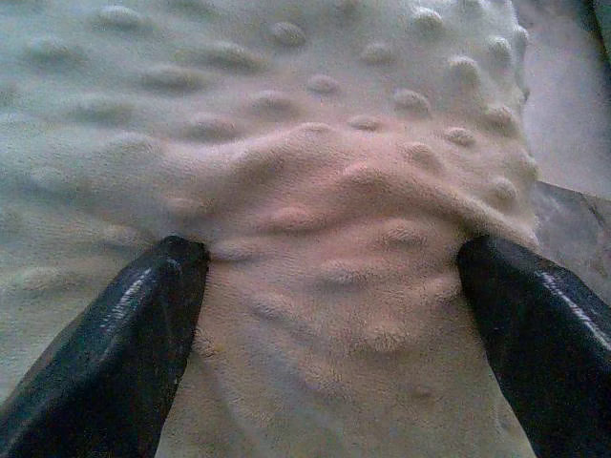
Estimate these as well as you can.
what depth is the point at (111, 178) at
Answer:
The distance from the camera to the point at (111, 178) is 3.5 inches.
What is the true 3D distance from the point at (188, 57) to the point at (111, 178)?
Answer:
The segment joining the point at (188, 57) and the point at (111, 178) has a length of 1.6 inches.
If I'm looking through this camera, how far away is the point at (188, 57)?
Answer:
From the viewpoint of this photo, the point at (188, 57) is 4.2 inches away.
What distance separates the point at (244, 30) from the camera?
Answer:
The distance between the lens and the point at (244, 30) is 4.4 inches.
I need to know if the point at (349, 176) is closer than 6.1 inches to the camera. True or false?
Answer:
true
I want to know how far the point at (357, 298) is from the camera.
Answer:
As far as I can tell, the point at (357, 298) is 3.5 inches from the camera.
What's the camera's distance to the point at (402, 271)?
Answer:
From where the picture was taken, the point at (402, 271) is about 3.7 inches away.
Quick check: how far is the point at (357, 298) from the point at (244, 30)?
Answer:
The Euclidean distance from the point at (357, 298) to the point at (244, 30) measures 3.2 inches.
